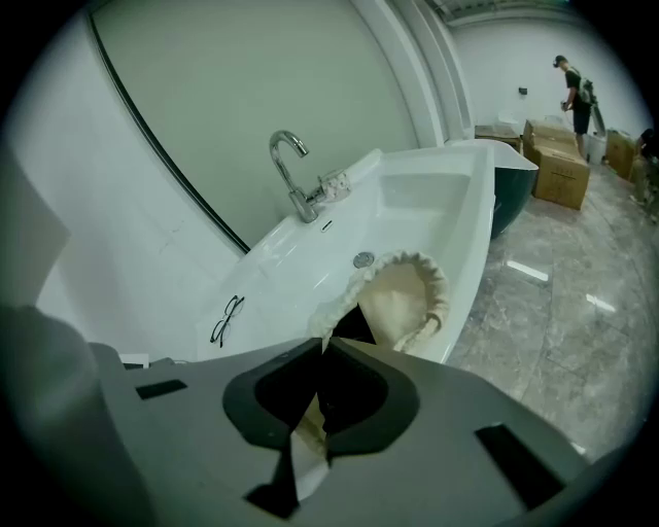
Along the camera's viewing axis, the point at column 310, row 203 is 443 millimetres out.
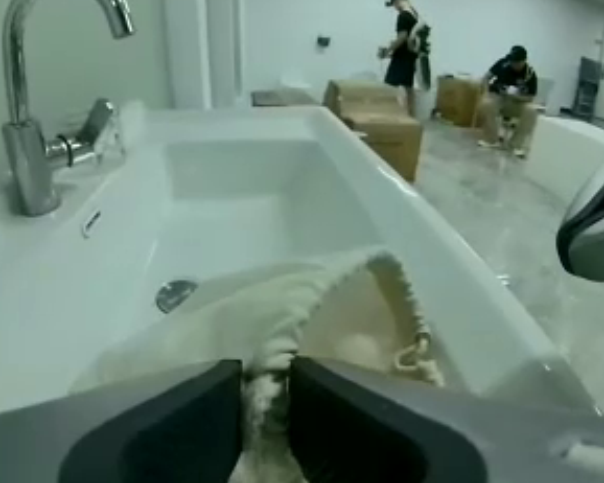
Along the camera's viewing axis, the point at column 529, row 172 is 2878 millimetres out.
